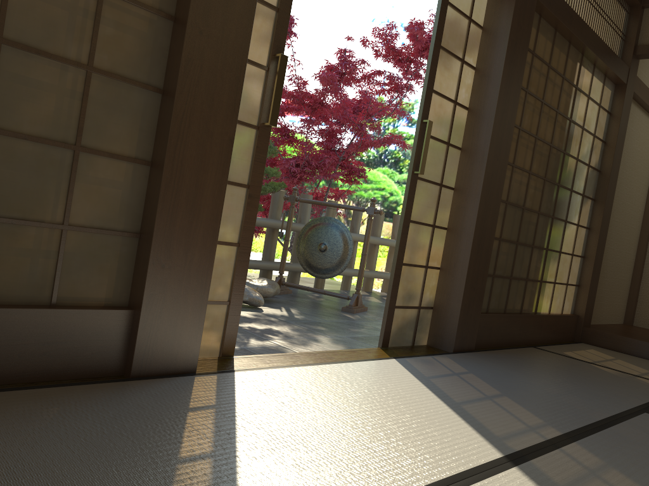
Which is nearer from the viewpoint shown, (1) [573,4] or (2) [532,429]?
(2) [532,429]

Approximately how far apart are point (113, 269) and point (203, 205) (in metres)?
0.37

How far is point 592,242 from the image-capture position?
4.82 meters

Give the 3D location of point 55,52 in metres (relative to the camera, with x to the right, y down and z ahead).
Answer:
(-0.80, -0.57, 1.67)

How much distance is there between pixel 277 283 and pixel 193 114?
3078mm

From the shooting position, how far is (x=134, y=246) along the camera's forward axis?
194 centimetres

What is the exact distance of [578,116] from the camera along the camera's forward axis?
437cm

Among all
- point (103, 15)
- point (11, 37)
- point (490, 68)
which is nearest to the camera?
point (11, 37)

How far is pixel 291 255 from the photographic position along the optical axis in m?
6.21

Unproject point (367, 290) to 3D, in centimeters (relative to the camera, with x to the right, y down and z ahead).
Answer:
(55, 60, 711)

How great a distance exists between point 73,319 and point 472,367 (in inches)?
80.3

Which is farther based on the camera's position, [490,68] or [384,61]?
[384,61]

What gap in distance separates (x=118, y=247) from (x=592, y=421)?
1986 millimetres

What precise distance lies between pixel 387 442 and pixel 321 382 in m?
0.56

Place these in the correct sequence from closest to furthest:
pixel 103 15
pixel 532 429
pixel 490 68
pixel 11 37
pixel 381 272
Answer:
pixel 11 37
pixel 103 15
pixel 532 429
pixel 490 68
pixel 381 272

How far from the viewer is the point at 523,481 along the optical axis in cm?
157

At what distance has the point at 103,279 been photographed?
187 cm

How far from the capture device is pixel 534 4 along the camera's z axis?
11.3 feet

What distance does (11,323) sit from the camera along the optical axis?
5.40 feet

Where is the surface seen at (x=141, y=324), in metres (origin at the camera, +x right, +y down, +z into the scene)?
(-0.62, 0.27, 1.89)

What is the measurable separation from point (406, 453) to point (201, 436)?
0.59m

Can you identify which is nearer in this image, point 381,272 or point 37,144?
point 37,144

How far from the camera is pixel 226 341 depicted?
7.85 ft
